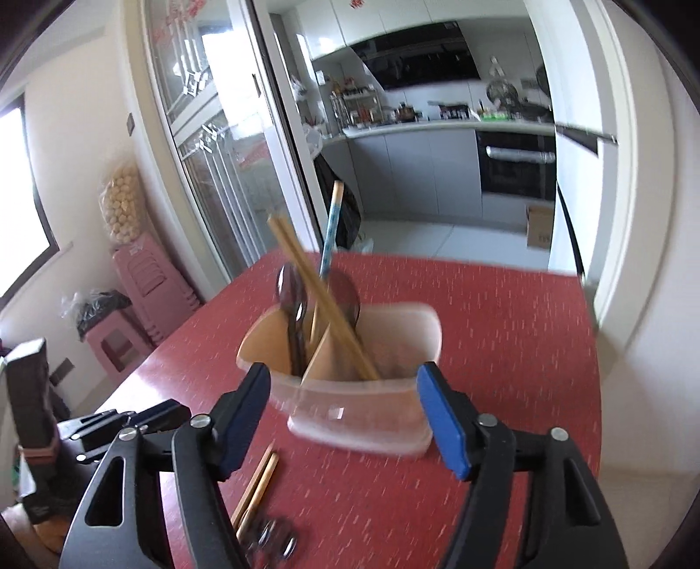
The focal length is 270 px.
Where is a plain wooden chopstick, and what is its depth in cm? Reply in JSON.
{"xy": [341, 331], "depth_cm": 21.3}
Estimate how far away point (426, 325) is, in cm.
19.2
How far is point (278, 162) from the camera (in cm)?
55.2
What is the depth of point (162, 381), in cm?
39.1
